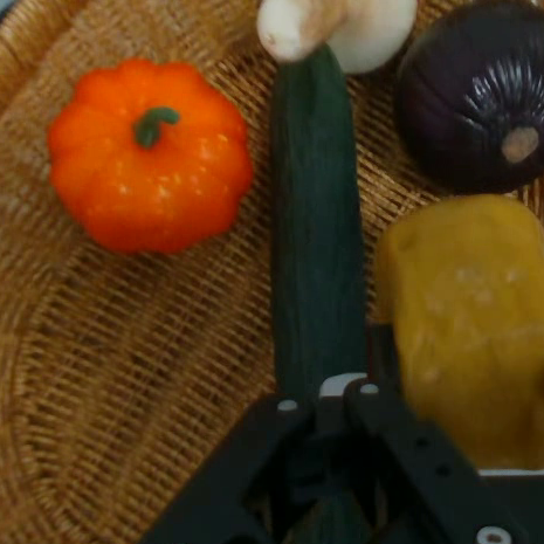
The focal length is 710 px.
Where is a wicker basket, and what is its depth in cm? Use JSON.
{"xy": [91, 386], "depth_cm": 31.5}
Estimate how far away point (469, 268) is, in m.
0.180
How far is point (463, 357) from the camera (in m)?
0.171
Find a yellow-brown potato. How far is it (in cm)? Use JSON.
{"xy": [476, 322], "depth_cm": 17.4}
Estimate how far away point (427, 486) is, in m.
0.106
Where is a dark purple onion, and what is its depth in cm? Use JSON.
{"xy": [490, 94], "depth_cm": 27.7}
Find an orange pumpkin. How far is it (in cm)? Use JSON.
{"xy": [151, 153], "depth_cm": 27.3}
